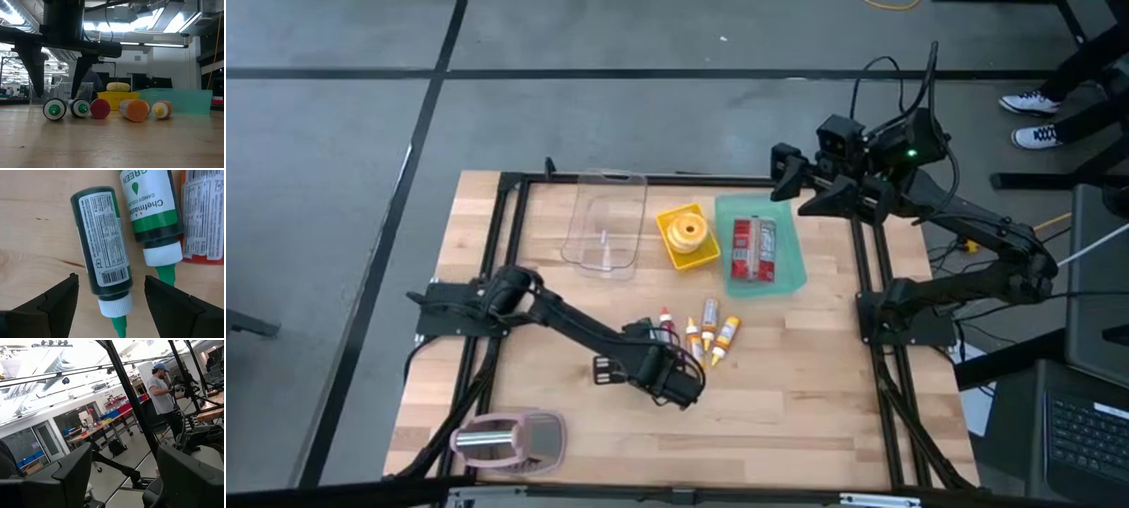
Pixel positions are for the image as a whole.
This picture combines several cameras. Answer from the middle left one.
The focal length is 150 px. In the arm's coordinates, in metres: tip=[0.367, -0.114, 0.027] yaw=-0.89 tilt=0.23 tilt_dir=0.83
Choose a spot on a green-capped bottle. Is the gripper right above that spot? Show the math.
Green-capped bottle: pixel (102, 249)
Spot straight below the gripper: (110, 280)
Gap right in the picture ≈ -0.006 m
Gap up in the picture ≈ 0.023 m
Picture right, in the arm's axes = (cos(yaw), sin(yaw)) = (cos(-0.89), sin(-0.89)) = (0.629, -0.777)
Picture up, in the arm's axes = (-sin(yaw), cos(yaw)) = (0.777, 0.629)
Move = gap right × picture right + gap up × picture up = -0.006 × (0.629, -0.777) + 0.023 × (0.777, 0.629) = (0.014, 0.019) m
New position = tip + move = (0.367, -0.114) + (0.014, 0.019) = (0.381, -0.095) m
Distance to move = √(0.014² + 0.019²) = 0.024 m
Lined up (within 0.02 m)? 0.024 ≥ 0.02, so no
